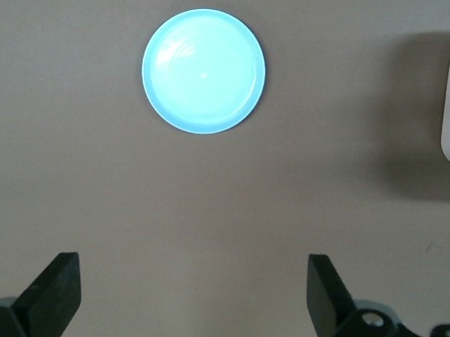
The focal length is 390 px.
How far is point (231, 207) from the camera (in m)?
0.624
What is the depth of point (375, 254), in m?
0.619
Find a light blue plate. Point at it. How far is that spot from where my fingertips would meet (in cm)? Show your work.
Where the fingertips would meet: at (193, 276), depth ≈ 16.4 cm
Light blue plate: at (205, 65), depth ≈ 58.8 cm
Ahead = object depth - fingertip depth = 58.8 - 16.4 = 42.4 cm
Right of the fingertips ≈ -0.9 cm
Down from the fingertips ≈ -16.0 cm
Distance = √(ahead² + right² + down²) = √(42.4² + (-0.9)² + (-16.0)²) = 45.3 cm
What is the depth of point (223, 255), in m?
0.636
